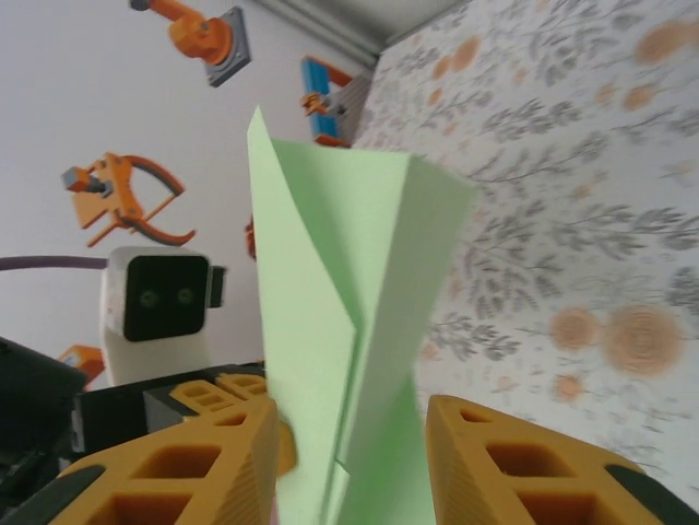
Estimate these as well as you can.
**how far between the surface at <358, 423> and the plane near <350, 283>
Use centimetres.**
4.5

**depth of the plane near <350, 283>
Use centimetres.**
13.6

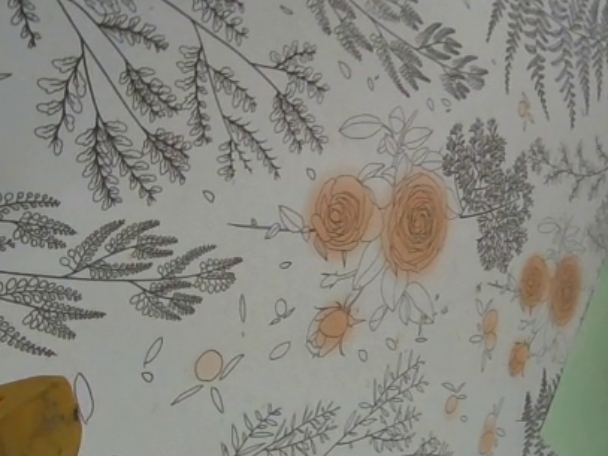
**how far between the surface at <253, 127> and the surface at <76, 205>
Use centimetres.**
5.4

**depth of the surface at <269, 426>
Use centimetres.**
19.3

